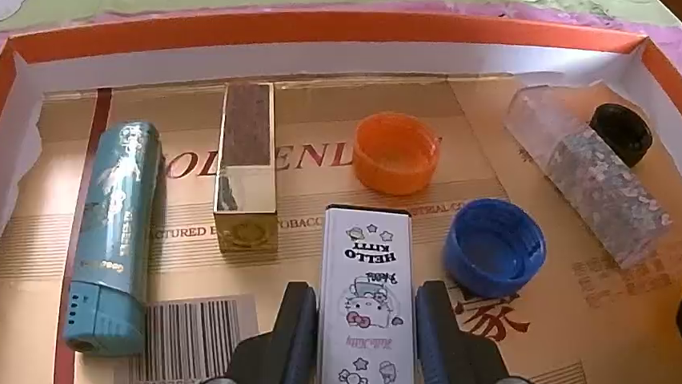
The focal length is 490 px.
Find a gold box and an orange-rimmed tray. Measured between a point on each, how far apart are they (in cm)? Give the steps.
Gold box: at (246, 178), depth: about 13.8 cm
Orange-rimmed tray: at (326, 26), depth: about 18.4 cm
Gap in the image plane: about 6.1 cm
Depth gap = 18.4 - 13.8 = 4.6 cm
Distance = sqrt(gap in the image plane^2 + depth gap^2) = sqrt(6.1^2 + 4.6^2) = 7.6 cm
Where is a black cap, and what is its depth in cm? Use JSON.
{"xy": [619, 129], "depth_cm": 19.8}
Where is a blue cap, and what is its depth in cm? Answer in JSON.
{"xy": [495, 247], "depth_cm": 14.9}
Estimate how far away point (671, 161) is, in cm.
20.6
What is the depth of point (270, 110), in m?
0.159
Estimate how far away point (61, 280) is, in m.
0.123
